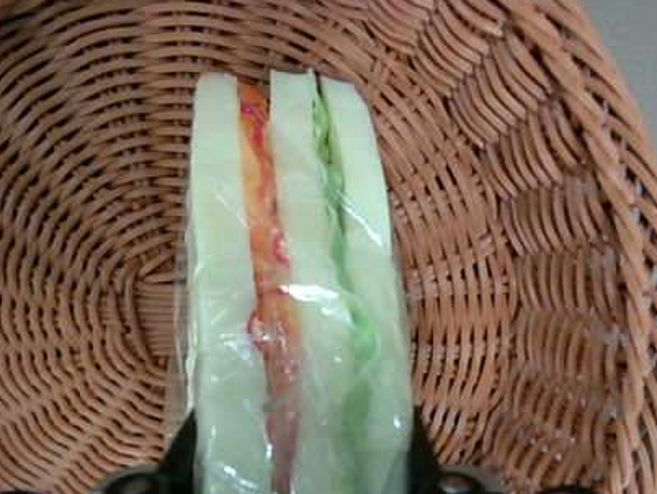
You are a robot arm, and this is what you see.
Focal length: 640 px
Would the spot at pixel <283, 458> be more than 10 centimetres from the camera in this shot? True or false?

True

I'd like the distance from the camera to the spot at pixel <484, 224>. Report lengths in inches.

8.0 inches

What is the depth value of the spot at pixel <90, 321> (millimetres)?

227 millimetres

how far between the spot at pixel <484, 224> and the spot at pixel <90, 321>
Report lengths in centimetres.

13.9 centimetres

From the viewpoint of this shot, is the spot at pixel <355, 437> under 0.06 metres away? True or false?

False

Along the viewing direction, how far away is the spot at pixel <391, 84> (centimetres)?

19.7 centimetres

